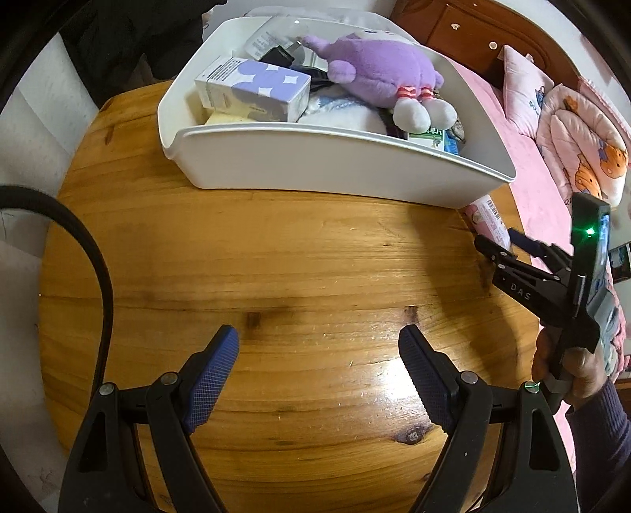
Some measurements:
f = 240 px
| nearer the camera, the lilac carton at [256, 89] or the round wooden table at [276, 276] | lilac carton |
| the white storage bin at [335, 166] depth from viewpoint (centimetres) | 17.5 |
| depth at point [309, 62] (centimetres) | 22.0 |
| point [294, 438] z-depth (centimetres) | 16.0 |
| point [200, 372]/point [306, 296] farther from lens | point [306, 296] |
| camera-to-point [223, 205] distance (centimetres) | 20.1 |
| estimated depth of point [282, 257] (centimetres) | 19.7 |
